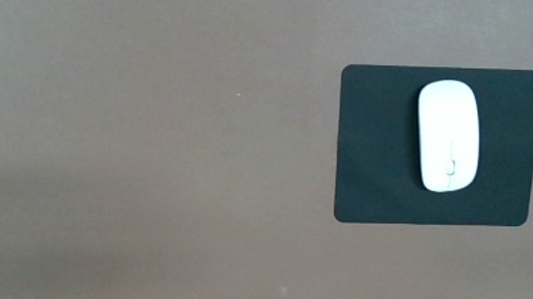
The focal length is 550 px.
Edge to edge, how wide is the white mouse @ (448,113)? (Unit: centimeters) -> I'd put it at 5.9cm.
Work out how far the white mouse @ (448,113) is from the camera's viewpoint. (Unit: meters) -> About 0.543m.
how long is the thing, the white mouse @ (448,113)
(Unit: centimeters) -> 11.0cm end to end.
